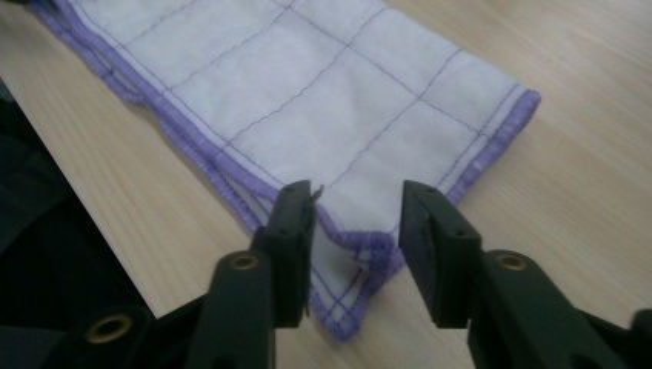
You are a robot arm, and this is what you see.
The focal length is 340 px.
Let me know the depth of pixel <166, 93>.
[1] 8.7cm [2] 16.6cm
[2]
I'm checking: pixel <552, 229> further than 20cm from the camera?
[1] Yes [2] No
[2]
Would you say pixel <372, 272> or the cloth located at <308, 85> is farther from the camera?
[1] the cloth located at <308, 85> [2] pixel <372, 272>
[1]
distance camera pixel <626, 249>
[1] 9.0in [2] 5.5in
[2]
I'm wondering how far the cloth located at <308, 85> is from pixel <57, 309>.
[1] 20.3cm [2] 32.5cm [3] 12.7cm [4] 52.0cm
[1]
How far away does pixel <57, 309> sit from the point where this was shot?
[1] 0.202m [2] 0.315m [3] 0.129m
[1]
